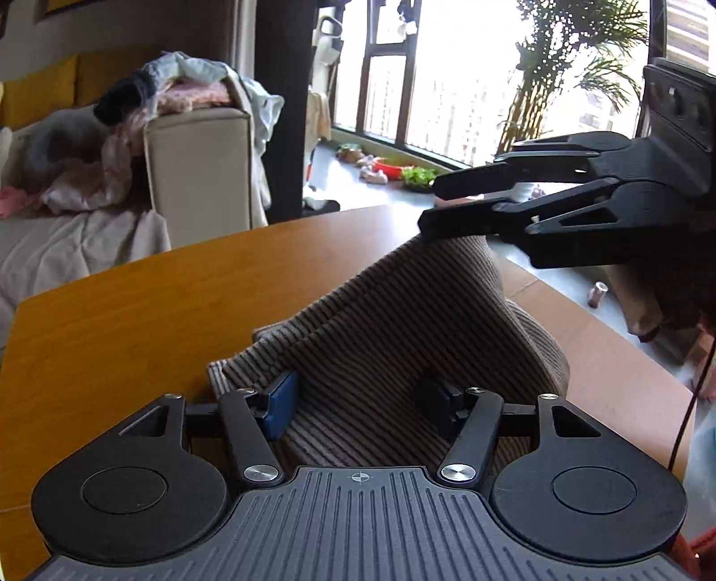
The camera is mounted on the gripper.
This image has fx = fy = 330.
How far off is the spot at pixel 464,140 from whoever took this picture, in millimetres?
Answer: Roughly 2307 millimetres from the viewpoint.
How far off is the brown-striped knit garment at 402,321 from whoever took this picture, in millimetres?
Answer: Roughly 154 millimetres from the viewpoint.
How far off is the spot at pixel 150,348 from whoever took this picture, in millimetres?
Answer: Roughly 227 millimetres from the viewpoint.
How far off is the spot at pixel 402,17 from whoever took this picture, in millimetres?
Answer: Roughly 2069 millimetres from the viewpoint.
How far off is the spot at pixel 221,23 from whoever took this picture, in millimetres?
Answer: Roughly 738 millimetres from the viewpoint.
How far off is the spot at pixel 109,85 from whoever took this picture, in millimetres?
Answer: Roughly 826 millimetres from the viewpoint.
